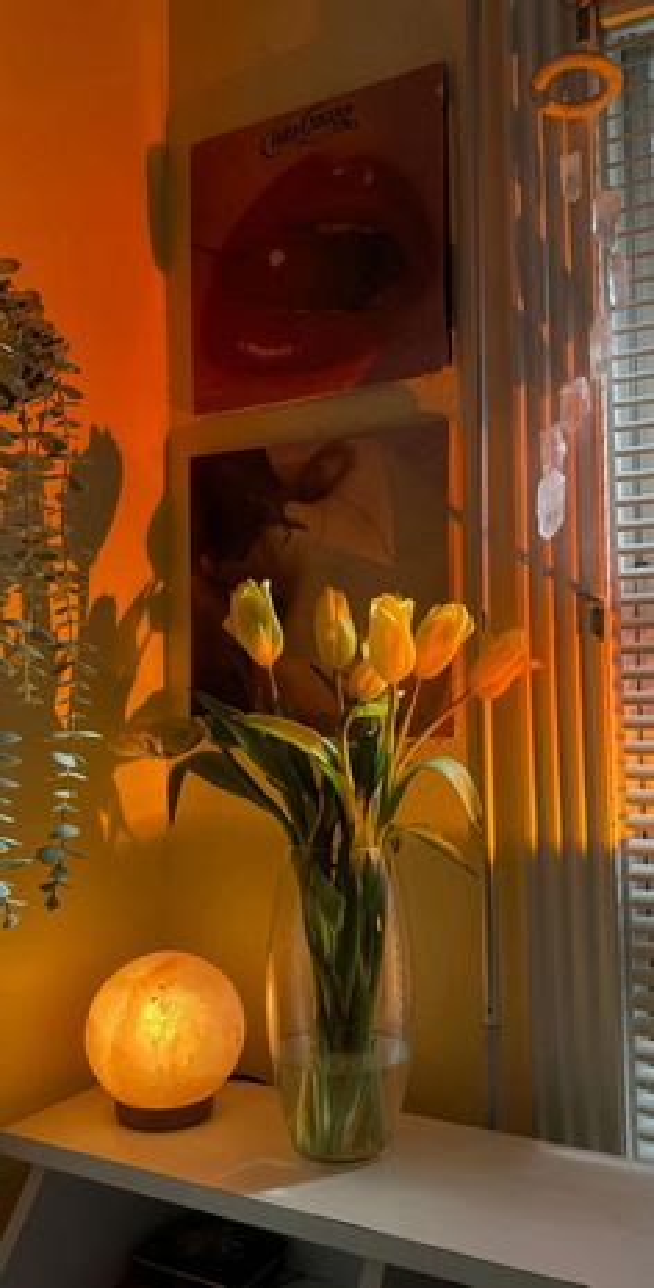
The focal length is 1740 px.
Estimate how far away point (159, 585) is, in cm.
197.6
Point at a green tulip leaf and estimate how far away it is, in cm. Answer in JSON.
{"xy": [297, 740], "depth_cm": 159.7}
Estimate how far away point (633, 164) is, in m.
1.72
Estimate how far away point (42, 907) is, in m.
1.79
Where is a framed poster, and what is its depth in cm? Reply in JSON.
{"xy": [322, 247], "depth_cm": 187.0}
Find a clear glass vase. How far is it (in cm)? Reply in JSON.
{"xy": [339, 1001], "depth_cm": 159.8}
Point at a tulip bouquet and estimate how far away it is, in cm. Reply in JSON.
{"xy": [347, 810], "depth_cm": 161.1}
